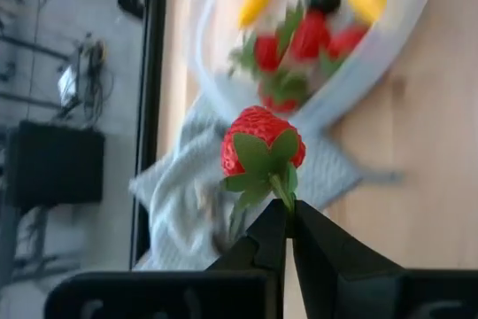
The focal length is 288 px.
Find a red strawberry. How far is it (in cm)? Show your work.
Location: (261, 148)
Edges: (224, 172), (294, 170)
Apparent span = sqrt((294 - 224)**2 + (172 - 170)**2) = 70 px
Real span ~ 2.8 cm
Depth = focal length * real span / apparent span = 288 * 2.8 / 70 = 11.5 cm
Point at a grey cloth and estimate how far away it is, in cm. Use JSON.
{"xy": [180, 199], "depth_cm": 23.9}
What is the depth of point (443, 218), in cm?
16.9
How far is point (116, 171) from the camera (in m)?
2.319
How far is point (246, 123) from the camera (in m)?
0.111
